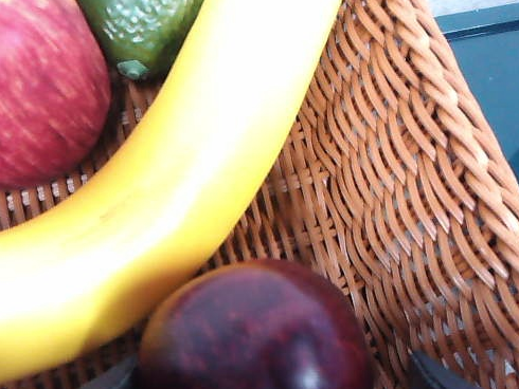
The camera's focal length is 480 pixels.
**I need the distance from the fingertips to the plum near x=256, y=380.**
~2.6 centimetres.

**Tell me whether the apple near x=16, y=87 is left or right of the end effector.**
Left.

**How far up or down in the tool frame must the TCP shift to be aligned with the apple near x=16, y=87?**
6.7 centimetres up.

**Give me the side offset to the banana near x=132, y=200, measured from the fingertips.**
4.0 centimetres to the left.

